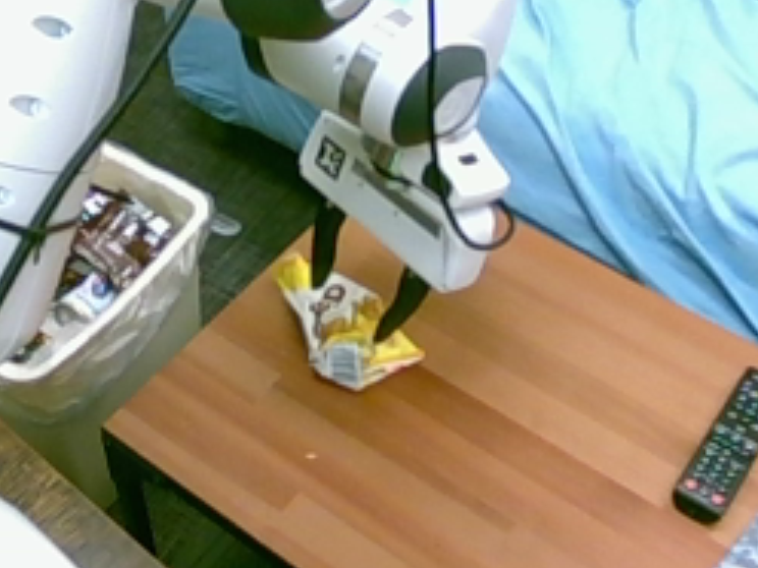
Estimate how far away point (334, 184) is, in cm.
106.6
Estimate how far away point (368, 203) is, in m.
1.037
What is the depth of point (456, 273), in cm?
97.4
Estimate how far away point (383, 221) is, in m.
1.027
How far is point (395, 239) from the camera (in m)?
1.019
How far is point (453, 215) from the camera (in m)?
0.955
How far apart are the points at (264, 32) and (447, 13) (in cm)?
40.8
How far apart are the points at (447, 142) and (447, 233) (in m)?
0.074
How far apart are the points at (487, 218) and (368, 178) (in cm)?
11.6
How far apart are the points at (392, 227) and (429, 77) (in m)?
0.205
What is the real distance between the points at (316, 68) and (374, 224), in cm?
20.3
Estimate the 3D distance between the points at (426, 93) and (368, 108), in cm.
4.5
